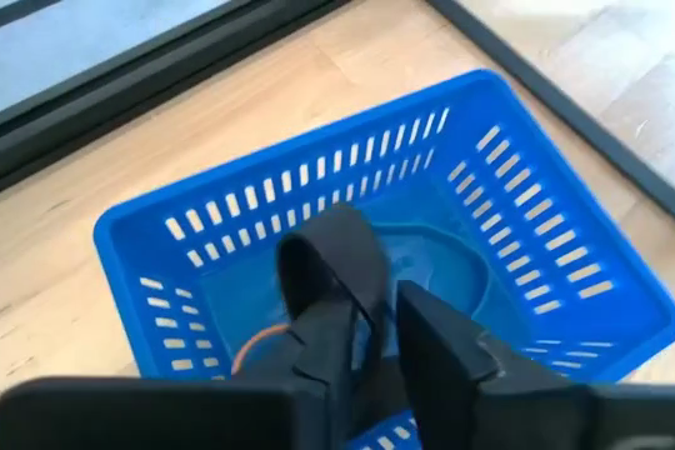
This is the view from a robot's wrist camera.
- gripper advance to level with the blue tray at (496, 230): 7.1 cm
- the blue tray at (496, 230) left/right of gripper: right
